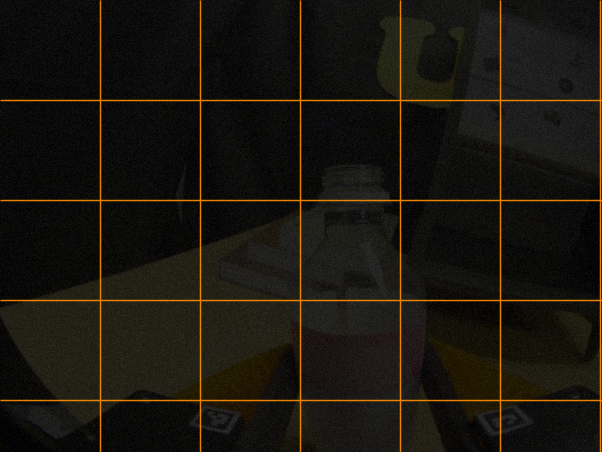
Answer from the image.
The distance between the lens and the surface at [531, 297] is 304 mm.
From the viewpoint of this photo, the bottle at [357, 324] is 106 mm away.
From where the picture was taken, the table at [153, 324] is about 374 mm away.
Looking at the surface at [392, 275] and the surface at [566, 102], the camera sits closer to the surface at [392, 275].
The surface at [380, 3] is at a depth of 695 mm.
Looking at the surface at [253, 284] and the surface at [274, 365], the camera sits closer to the surface at [274, 365].
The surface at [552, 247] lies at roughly 494 mm from the camera.
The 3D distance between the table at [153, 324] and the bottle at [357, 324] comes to 374 mm.
